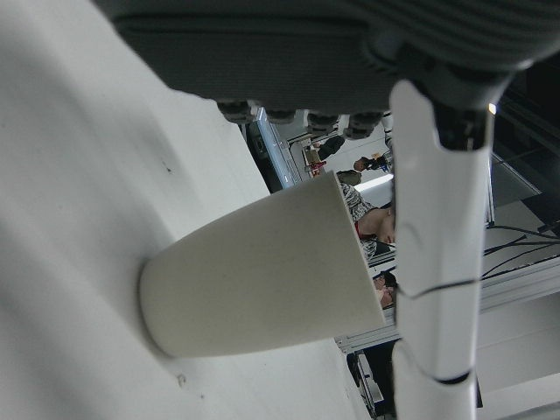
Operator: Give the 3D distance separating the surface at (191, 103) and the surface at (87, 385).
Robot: About 298 millimetres.
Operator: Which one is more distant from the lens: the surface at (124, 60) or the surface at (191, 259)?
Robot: The surface at (124, 60).
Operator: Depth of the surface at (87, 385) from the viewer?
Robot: About 143 millimetres.
